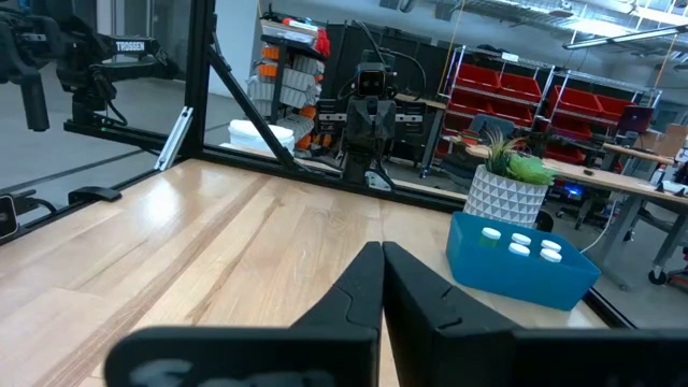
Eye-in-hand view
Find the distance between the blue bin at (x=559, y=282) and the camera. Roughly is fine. About 452 mm.
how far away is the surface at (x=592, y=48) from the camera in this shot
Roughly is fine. Maybe 4109 mm.
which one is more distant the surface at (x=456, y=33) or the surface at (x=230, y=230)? It would be the surface at (x=456, y=33).
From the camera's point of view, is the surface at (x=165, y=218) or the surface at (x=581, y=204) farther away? It's the surface at (x=581, y=204).
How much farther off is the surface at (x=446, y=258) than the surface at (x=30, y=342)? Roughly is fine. Just about 289 mm.
